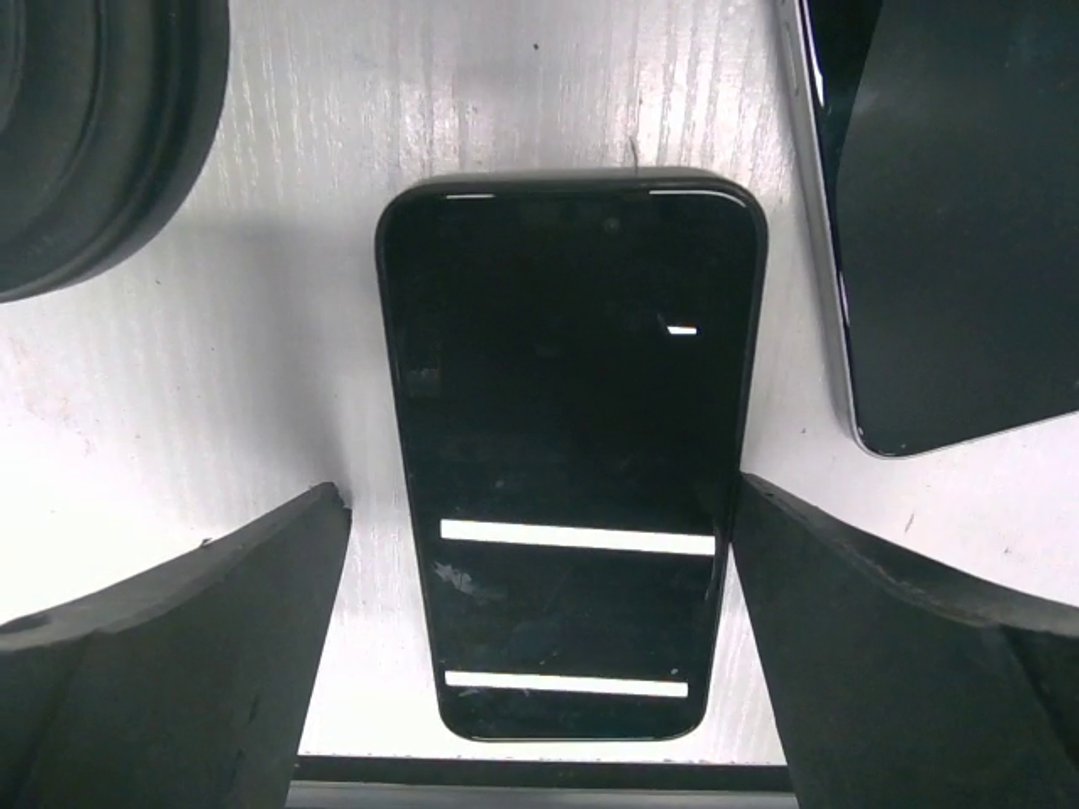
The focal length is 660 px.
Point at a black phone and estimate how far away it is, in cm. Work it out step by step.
Position in the image: (570, 455)
Edge pixels: (403, 457), (737, 457)
Apparent size = 737 - 403 = 334 px
Real size ≈ 7.4 cm
Depth = focal length * real size / apparent size = 660 * 7.4 / 334 = 14.6 cm
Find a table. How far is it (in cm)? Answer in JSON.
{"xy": [253, 422], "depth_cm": 14.3}
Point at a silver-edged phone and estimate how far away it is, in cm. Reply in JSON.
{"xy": [944, 219], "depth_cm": 11.9}
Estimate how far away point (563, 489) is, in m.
0.15
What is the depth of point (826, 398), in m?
0.14
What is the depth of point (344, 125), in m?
0.12
